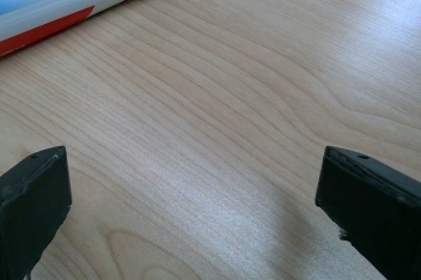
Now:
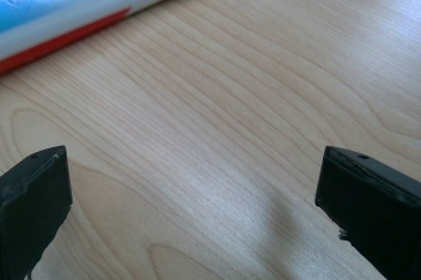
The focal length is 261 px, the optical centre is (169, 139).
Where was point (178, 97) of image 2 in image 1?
[140, 88]
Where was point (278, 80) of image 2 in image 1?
[238, 68]
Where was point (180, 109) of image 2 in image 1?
[141, 99]
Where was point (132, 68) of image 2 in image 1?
[95, 63]
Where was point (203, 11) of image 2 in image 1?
[167, 8]
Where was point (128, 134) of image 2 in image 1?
[89, 125]
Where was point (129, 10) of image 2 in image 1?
[94, 8]
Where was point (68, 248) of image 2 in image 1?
hidden
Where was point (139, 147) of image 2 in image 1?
[100, 137]
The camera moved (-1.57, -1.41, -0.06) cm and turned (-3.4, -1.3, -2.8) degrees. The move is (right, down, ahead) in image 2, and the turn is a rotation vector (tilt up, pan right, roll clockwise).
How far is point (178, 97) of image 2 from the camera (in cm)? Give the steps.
Same point in image 1: (140, 88)
Lens distortion: small
With the camera's turn undone = (140, 88) rotated by (3.4, 1.3, 2.8) degrees = (149, 71)
Parallax in x = 149 - 178 = -29 px
Pixels from centre = 149 - 169 = -20 px
Depth = (focal length * move right - pixels from centre * move ahead) / parallax = (261 * (-1.57) - (-20) * (-0.06)) / (-29) = (-409.77 - 1.2) / (-29) = -410.97 / (-29) = 14.2 cm
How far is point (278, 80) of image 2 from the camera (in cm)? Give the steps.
Same point in image 1: (238, 68)
Lens distortion: small
With the camera's turn undone = (238, 68) rotated by (3.4, 1.3, 2.8) degrees = (250, 54)
Parallax in x = 250 - 278 = -28 px
Pixels from centre = 250 - 169 = 81 px
Depth = (focal length * move right - pixels from centre * move ahead) / parallax = (261 * (-1.57) - 81 * (-0.06)) / (-28) = (-409.77 - (-4.86)) / (-28) = -404.91 / (-28) = 14.5 cm
